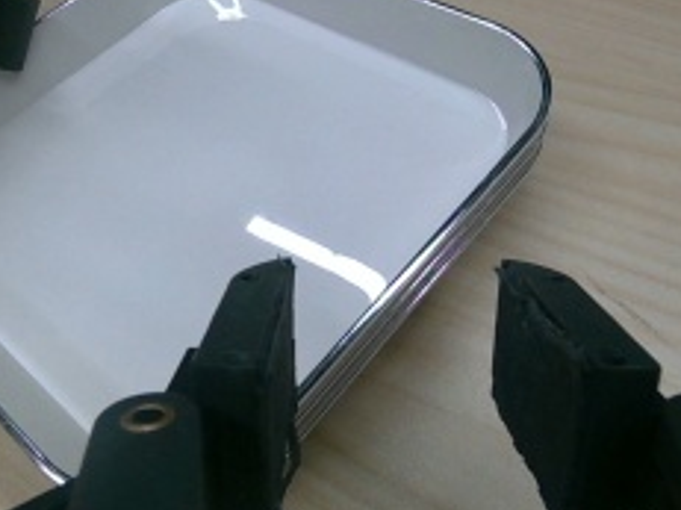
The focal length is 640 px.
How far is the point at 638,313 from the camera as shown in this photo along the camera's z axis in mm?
158

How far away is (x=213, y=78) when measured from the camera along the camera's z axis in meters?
0.216

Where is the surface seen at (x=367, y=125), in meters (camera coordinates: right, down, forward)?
(0.008, -0.040, 0.197)

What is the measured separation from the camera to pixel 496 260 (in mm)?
172

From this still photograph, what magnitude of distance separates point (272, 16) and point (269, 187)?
0.076m

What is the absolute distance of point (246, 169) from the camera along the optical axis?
194 mm

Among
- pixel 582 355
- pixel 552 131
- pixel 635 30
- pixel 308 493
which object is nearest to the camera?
pixel 582 355

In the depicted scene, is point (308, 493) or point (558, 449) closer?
point (558, 449)

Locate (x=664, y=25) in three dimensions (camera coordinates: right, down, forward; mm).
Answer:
(110, -78, 217)

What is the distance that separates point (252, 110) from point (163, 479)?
162mm

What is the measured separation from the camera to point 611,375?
69 millimetres

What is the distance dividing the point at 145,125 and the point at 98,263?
5.2 centimetres

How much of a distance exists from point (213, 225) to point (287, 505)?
81 mm

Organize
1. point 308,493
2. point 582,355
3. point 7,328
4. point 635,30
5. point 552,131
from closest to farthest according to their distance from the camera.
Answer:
point 582,355, point 308,493, point 7,328, point 552,131, point 635,30

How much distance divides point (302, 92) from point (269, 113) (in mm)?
13

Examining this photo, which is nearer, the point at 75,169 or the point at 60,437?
the point at 60,437

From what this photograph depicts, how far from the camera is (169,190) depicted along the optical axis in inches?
7.59

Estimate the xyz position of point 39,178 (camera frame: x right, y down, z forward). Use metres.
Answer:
(-0.094, -0.024, 0.200)

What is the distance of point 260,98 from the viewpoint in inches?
8.21

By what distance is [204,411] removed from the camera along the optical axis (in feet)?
0.234

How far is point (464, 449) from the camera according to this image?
14.3 cm

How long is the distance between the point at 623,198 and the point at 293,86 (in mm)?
107

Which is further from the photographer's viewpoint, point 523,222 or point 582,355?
point 523,222
